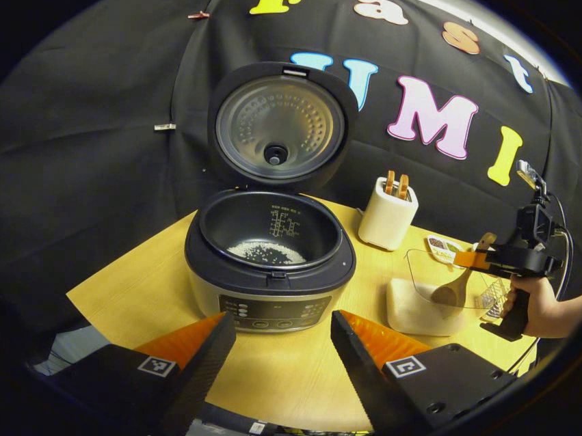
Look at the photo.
Relative to the camera, the surface at column 303, row 348 sits at a depth of 276 millimetres.
Relative to the camera, the surface at column 435, row 149 sits at a depth of 653 millimetres.
Relative to the camera, the surface at column 444, row 178 sits at a depth of 684 millimetres.
Relative to the camera, the surface at column 312, row 273 sits at a depth of 239 millimetres.
Relative to the camera, the surface at column 401, row 186 sits at a depth of 521 millimetres.
